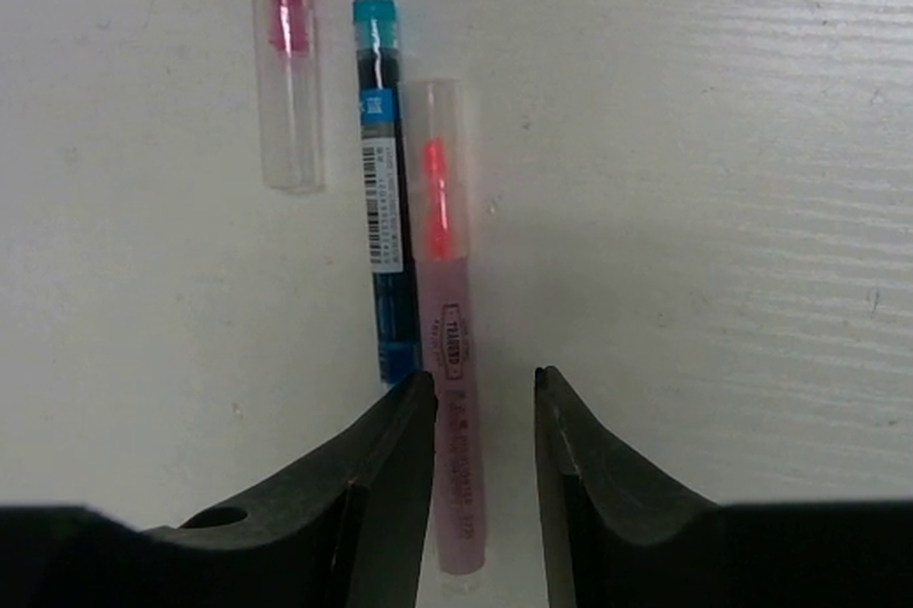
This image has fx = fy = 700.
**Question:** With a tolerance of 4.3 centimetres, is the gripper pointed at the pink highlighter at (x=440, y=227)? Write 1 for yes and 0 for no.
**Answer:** 1

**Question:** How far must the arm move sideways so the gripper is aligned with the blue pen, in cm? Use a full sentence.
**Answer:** The TCP must translate sideways to align with the blue pen, by 2.4 centimetres to the left.

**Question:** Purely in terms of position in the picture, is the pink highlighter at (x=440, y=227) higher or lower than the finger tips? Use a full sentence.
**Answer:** In the picture, the pink highlighter at (x=440, y=227) appears higher than the finger tips.

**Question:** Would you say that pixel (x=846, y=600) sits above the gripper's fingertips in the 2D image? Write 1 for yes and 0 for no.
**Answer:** 0.

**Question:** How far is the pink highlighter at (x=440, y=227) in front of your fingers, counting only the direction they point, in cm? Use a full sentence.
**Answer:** Projected onto the approach axis, the distance from the fingertips to the pink highlighter at (x=440, y=227) comes to 3.1 centimetres.

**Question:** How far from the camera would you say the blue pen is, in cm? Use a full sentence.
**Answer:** From the lens, the blue pen is about 15.2 centimetres away.

